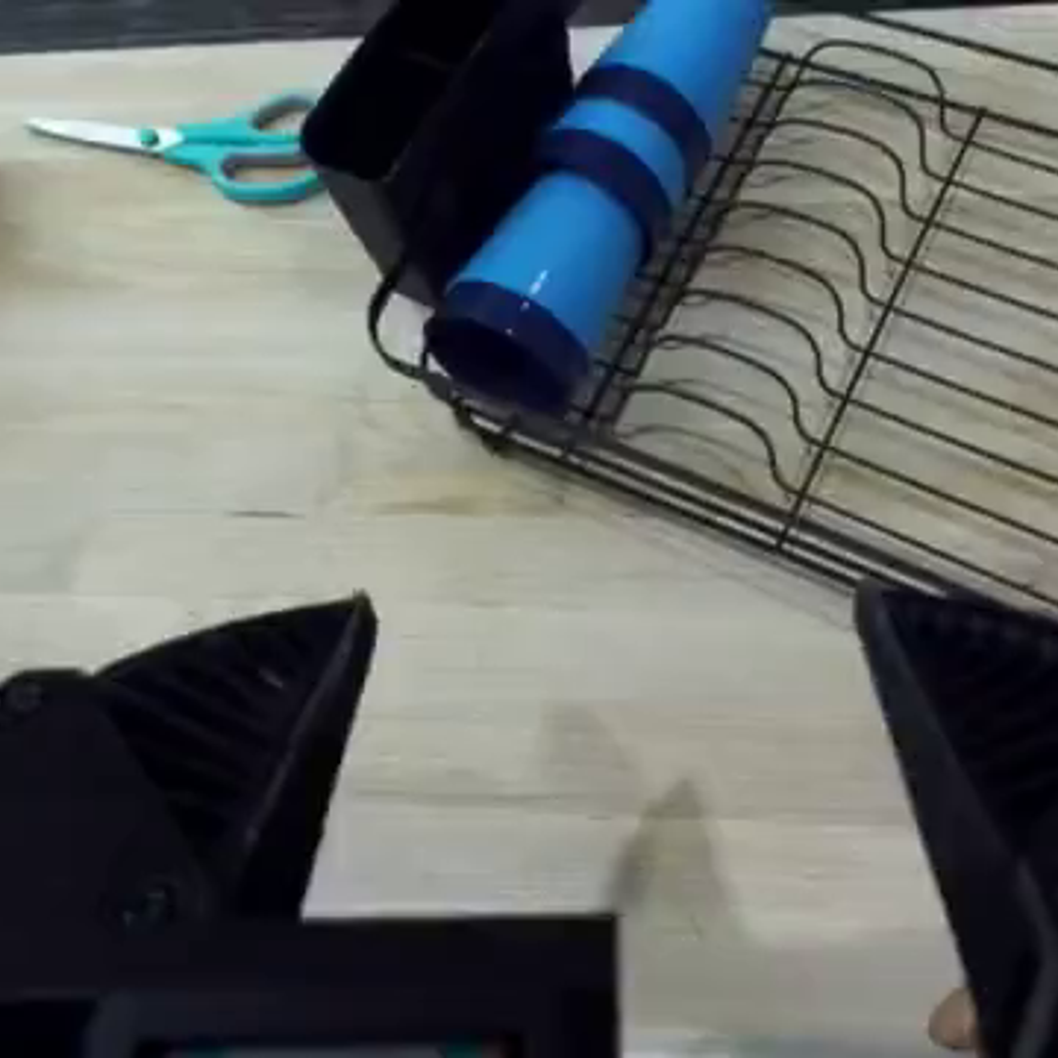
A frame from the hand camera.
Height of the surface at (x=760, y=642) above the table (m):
0.00
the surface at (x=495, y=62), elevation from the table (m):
0.11
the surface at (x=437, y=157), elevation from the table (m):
0.11
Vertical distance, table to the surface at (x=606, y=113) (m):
0.09
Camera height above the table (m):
0.47
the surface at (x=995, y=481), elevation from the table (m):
0.00
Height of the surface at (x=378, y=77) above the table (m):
0.11
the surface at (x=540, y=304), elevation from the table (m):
0.09
